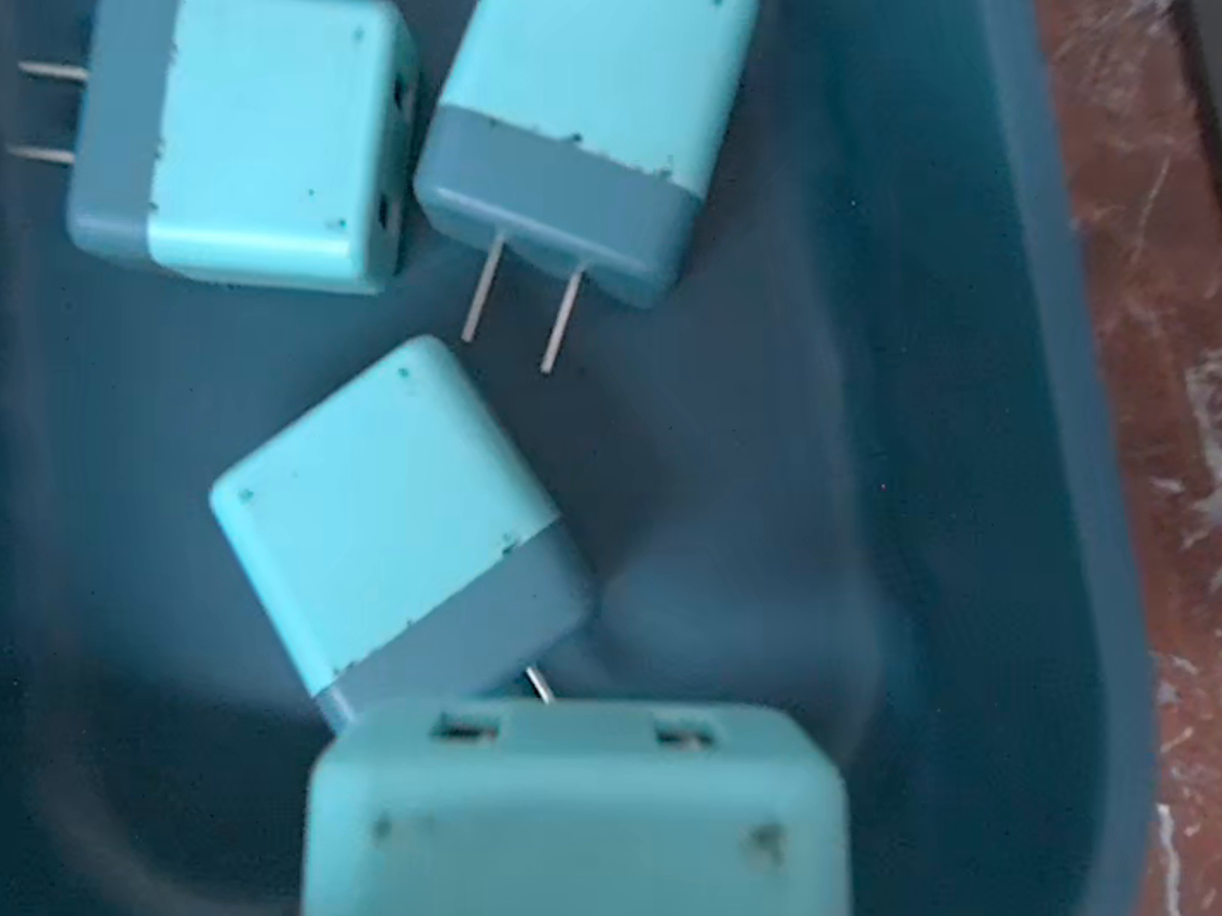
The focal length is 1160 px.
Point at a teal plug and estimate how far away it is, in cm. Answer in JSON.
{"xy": [238, 152], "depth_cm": 17.1}
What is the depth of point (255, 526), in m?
0.17
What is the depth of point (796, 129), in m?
0.19
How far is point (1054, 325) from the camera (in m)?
0.13
